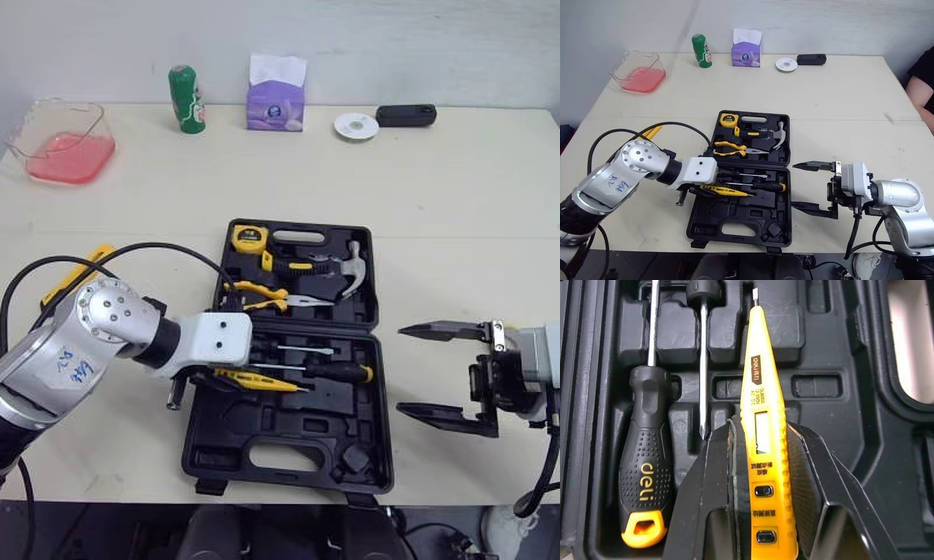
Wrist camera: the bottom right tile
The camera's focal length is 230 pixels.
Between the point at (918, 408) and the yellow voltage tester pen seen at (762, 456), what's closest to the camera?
The yellow voltage tester pen seen at (762, 456).
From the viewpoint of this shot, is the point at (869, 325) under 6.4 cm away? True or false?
False.
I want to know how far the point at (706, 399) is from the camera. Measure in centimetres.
12.1 cm.
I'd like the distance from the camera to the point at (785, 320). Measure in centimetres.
11.8 cm.
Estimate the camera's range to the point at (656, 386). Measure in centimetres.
11.5 cm.
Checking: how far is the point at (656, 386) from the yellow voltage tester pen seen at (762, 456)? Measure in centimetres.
6.5 cm.
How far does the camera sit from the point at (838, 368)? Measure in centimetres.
12.9 cm.
